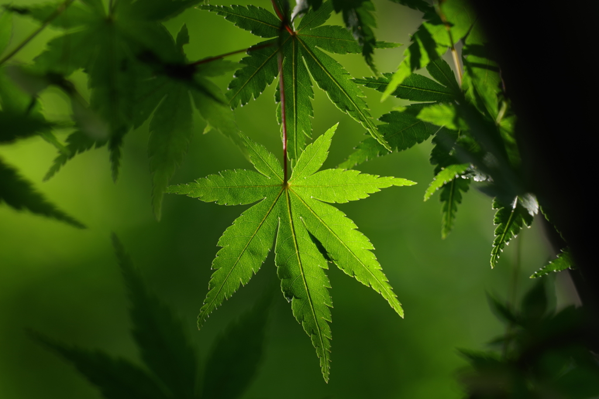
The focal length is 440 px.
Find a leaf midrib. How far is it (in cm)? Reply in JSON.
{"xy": [303, 275], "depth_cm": 11.3}
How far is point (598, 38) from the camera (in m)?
0.061
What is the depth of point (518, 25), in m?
0.063
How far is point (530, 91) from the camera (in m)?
0.063
